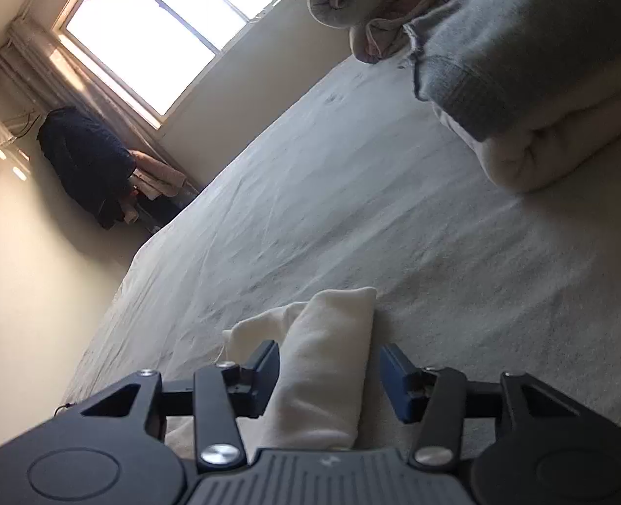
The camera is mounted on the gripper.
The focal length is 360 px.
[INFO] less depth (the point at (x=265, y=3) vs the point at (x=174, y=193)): the point at (x=265, y=3)
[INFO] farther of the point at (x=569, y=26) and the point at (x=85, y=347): the point at (x=85, y=347)
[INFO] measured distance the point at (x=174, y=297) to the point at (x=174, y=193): 6.8 feet
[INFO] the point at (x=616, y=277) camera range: 0.4 feet
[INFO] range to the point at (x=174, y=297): 2.1 feet
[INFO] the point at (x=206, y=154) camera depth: 8.3 feet
